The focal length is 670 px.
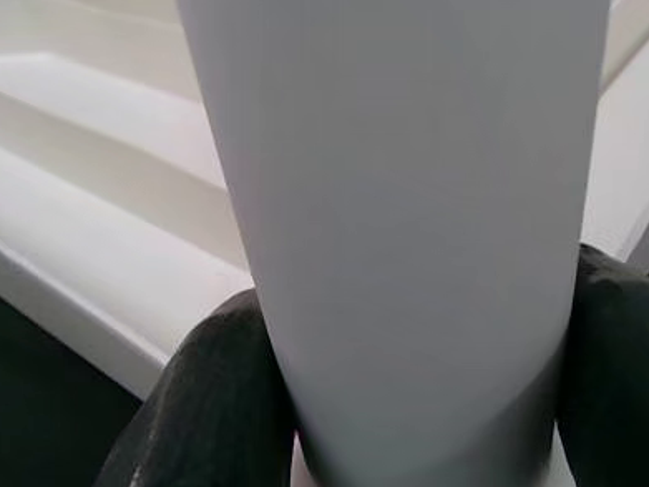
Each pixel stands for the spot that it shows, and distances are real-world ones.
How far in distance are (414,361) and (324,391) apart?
0.011m

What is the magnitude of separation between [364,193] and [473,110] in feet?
0.038

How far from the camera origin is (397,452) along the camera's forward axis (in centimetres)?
7.1

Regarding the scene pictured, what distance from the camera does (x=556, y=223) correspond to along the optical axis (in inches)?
2.48

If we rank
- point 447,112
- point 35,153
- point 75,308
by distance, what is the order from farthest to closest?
point 35,153 → point 75,308 → point 447,112

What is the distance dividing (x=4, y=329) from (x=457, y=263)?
0.149m

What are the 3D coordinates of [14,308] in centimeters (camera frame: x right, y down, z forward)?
(-8.2, 1.7, 18.2)

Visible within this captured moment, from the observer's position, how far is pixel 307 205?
61mm

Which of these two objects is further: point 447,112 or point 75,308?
point 75,308

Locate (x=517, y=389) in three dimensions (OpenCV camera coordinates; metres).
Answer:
(0.020, 0.015, 0.070)

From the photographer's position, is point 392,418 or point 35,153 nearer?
point 392,418

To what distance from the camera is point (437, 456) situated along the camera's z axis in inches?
2.80

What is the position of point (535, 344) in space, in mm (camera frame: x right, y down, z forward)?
(22, 10, 68)

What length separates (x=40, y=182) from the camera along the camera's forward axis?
21.6 centimetres

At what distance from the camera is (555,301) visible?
0.067 m

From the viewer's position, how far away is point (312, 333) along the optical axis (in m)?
0.067

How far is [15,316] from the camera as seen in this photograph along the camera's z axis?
0.179 meters

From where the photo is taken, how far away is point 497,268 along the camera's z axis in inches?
2.41

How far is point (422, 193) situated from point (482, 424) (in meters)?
0.028

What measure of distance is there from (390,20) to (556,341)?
3.9 centimetres

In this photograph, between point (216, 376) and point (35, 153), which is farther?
point (35, 153)

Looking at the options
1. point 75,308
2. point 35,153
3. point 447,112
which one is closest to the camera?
point 447,112
